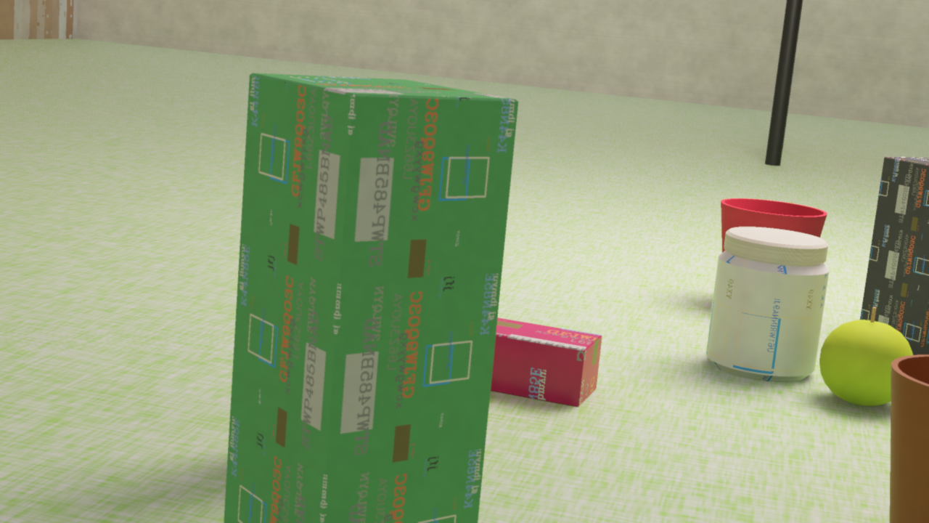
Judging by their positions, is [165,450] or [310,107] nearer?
[310,107]

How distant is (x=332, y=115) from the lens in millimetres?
442

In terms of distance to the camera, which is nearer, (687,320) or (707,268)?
(687,320)

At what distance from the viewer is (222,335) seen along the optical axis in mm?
932

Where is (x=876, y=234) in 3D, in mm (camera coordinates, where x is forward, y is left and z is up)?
(1086, -336, 22)

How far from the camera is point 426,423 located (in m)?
0.48

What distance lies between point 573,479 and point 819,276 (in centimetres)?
31.0

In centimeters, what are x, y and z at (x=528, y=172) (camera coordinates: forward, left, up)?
(199.4, -9.6, 13.3)

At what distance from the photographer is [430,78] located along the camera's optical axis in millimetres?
4038

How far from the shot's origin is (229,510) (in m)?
0.51

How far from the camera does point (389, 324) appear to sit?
45.9 cm

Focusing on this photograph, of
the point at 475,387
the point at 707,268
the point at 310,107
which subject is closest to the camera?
the point at 310,107

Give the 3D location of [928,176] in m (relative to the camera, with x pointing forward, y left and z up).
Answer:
(1.040, -0.362, 0.066)

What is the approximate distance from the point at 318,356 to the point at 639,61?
12.072 feet

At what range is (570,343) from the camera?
84.4 centimetres

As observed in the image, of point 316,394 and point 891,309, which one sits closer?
point 316,394

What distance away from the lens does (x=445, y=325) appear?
47.4 centimetres

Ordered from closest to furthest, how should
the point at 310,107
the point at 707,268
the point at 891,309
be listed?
the point at 310,107 < the point at 891,309 < the point at 707,268

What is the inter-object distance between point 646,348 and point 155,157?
0.98 meters

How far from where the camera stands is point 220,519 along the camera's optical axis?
61.5 cm

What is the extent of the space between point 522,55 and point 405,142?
372.3 cm

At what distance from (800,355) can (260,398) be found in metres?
0.55

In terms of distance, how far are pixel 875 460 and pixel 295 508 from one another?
1.433 feet
